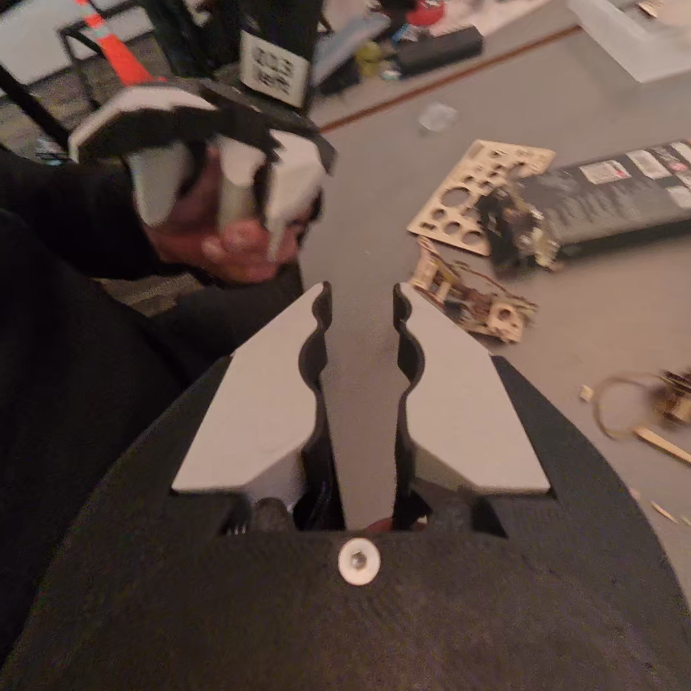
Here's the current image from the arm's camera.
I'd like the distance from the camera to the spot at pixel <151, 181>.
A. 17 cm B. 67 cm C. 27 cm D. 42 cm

A. 17 cm

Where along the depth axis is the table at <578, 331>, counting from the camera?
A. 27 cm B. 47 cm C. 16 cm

A. 27 cm

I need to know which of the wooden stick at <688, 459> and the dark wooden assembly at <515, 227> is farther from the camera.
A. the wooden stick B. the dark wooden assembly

B. the dark wooden assembly

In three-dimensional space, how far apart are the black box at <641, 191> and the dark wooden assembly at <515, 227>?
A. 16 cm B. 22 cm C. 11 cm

C. 11 cm

